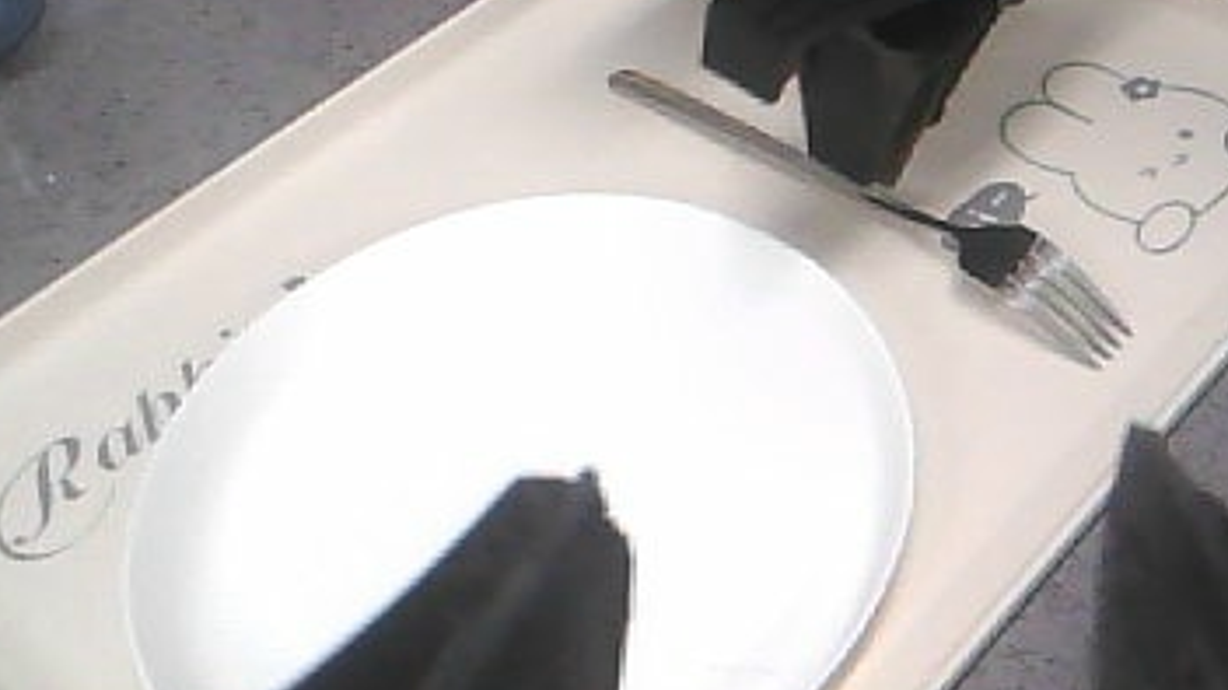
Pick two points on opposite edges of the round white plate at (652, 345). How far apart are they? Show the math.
True size ≈ 17.9 cm
Edge pixels: (174, 423), (892, 563)
Size in pixels = √((892 − 174)² + (563 − 423)²) = 732 px
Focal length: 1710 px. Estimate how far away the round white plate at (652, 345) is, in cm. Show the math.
Depth = focal length × true size ÷ size in pixels = 1710 × 17.9 ÷ 732 = 41.8 cm
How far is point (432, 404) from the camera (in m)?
0.44
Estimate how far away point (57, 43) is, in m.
0.56
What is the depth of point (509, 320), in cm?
45.8
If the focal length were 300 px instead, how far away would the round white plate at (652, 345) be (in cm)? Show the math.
Depth = focal length × true size ÷ size in pixels = 300 × 17.9 ÷ 732 = 7.3 cm
